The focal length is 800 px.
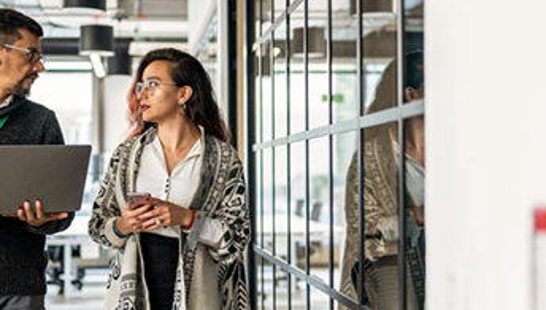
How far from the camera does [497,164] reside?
946 millimetres

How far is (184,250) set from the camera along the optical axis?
7.87ft

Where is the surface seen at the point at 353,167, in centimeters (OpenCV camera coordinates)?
(20, 3, 197)

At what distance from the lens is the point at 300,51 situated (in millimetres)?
2657

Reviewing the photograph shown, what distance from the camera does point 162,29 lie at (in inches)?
460

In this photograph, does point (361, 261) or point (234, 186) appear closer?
point (361, 261)

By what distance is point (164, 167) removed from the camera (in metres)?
2.50

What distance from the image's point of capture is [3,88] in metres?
2.52

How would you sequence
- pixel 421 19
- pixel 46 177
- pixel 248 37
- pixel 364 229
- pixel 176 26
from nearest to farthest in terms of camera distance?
1. pixel 421 19
2. pixel 364 229
3. pixel 46 177
4. pixel 248 37
5. pixel 176 26

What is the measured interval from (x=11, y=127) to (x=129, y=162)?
391 millimetres

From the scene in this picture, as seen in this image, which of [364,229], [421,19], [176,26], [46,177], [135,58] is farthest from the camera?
[135,58]

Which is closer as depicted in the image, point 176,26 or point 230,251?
point 230,251

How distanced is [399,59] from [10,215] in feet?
4.42

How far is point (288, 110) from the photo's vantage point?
2880mm

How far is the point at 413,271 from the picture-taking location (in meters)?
1.51

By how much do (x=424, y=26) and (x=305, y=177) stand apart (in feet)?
4.29

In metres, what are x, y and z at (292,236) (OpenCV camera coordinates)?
(0.07, 0.28, 2.81)

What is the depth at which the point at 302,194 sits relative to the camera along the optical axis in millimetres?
2654

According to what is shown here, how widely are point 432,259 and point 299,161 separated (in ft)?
5.04

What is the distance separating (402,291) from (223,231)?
94 centimetres

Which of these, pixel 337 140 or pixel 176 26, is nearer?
pixel 337 140

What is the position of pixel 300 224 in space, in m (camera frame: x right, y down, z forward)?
(0.09, 0.24, 2.72)

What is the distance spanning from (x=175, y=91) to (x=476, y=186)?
1.67 meters
